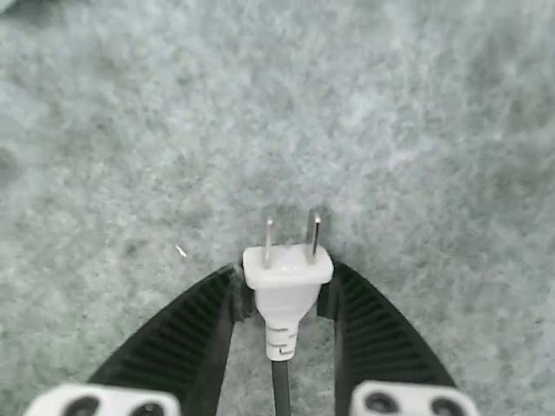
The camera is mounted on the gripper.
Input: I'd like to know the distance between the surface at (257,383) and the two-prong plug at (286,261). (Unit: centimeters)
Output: 6.9 cm
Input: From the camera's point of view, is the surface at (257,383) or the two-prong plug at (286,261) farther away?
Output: the surface at (257,383)
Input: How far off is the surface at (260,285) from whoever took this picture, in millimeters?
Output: 113 mm
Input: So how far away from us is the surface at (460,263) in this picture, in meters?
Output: 0.142 m
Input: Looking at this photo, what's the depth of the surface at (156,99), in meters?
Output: 0.113 m
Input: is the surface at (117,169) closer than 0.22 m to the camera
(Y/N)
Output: Y
